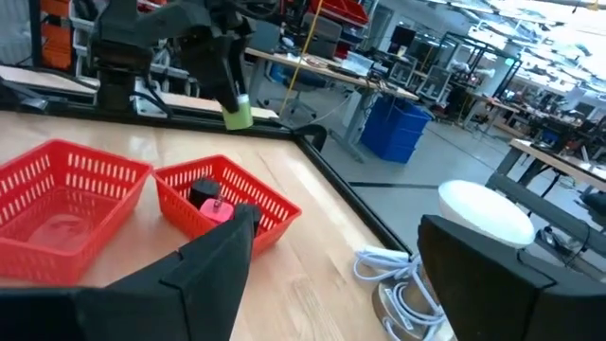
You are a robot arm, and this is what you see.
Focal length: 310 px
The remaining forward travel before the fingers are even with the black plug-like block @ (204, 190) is 9.8 in.
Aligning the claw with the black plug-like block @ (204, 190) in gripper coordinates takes 5.2 in to the left and 3.8 in down.
